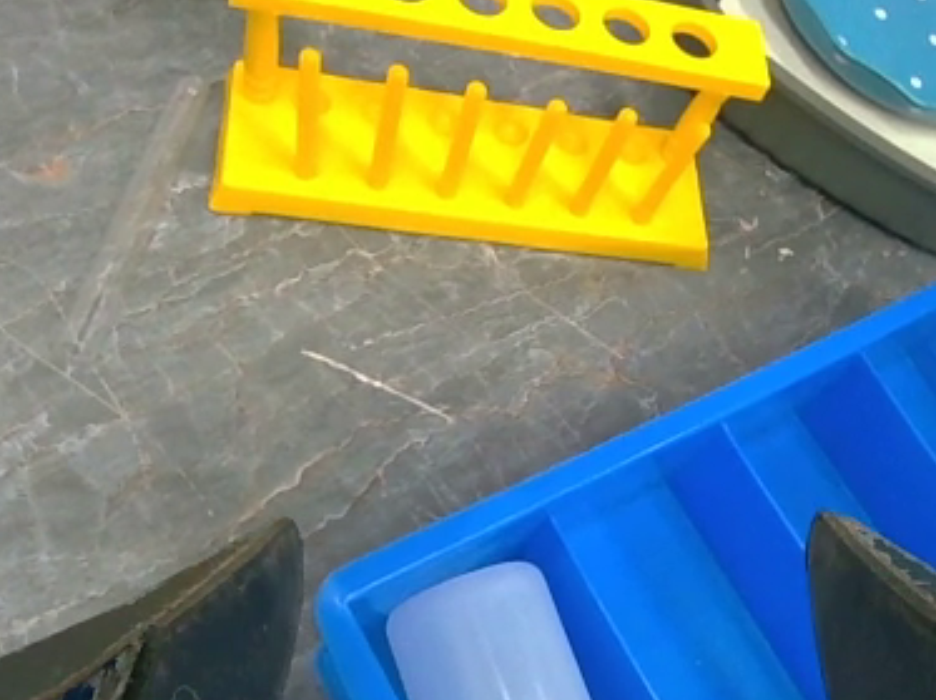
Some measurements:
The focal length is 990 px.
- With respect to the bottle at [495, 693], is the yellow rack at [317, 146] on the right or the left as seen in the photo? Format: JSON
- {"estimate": "left"}
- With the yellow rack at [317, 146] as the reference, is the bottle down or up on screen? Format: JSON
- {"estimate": "down"}
